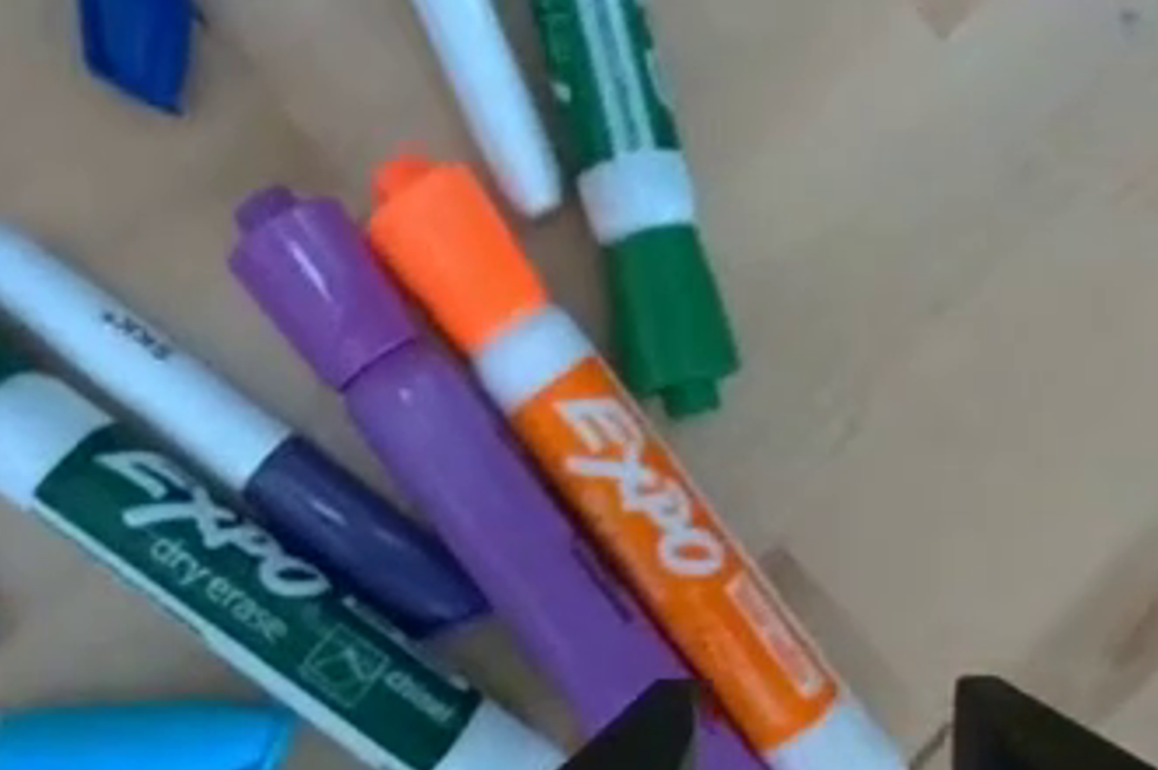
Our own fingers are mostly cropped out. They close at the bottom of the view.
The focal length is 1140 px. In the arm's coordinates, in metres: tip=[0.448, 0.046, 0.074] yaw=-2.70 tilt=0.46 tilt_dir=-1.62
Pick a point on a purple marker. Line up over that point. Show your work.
Purple marker: pixel (470, 537)
Spot straight below the gripper: (715, 683)
Error right in the image ≈ -0.035 m
Error up in the image ≈ 0.021 m
Image right, in the arm's axes = (cos(yaw), sin(yaw)) = (cos(-2.70), sin(-2.70)) = (-0.904, -0.427)
Image up, in the arm's axes = (-sin(yaw), cos(yaw)) = (0.427, -0.904)
Move = error right * image right + error up * image up = -0.035 * (-0.904, -0.427) + 0.021 * (0.427, -0.904) = (0.041, -0.004) m
Target = tip + move = (0.448, 0.046) + (0.041, -0.004) = (0.489, 0.042) m
Length of the move = sqrt(0.041^2 + (-0.004)^2) = 0.041 m
Already lined up (within 0.02 m)? 0.041 >= 0.02, so no
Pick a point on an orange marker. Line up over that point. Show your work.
Orange marker: pixel (645, 554)
Spot straight below the gripper: (715, 683)
Error right in the image ≈ -0.011 m
Error up in the image ≈ 0.019 m
Image right, in the arm's axes = (cos(yaw), sin(yaw)) = (cos(-2.70), sin(-2.70)) = (-0.904, -0.427)
Image up, in the arm's axes = (-sin(yaw), cos(yaw)) = (0.427, -0.904)
Move = error right * image right + error up * image up = -0.011 * (-0.904, -0.427) + 0.019 * (0.427, -0.904) = (0.018, -0.012) m
Target = tip + move = (0.448, 0.046) + (0.018, -0.012) = (0.466, 0.034) m
Length of the move = sqrt(0.018^2 + (-0.012)^2) = 0.022 m
Already lined up (within 0.02 m)? 0.022 >= 0.02, so no
